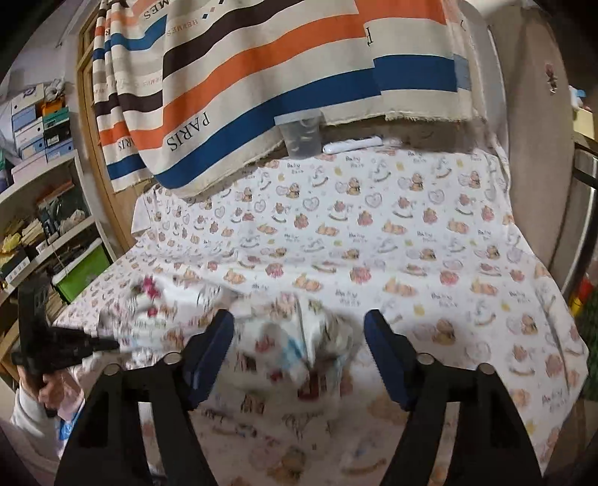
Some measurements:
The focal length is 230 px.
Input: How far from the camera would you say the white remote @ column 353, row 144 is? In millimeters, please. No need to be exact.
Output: 449
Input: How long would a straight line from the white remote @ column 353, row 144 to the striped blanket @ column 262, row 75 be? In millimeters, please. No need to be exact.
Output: 264
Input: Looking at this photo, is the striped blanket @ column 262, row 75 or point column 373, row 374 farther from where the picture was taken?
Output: striped blanket @ column 262, row 75
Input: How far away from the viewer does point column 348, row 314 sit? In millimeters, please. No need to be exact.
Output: 267
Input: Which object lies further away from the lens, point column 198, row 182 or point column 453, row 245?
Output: point column 198, row 182
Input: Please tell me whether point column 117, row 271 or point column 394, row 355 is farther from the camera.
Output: point column 117, row 271
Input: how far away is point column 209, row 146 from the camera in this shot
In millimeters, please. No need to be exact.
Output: 475
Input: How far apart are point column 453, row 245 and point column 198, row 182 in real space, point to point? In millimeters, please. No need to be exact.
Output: 583
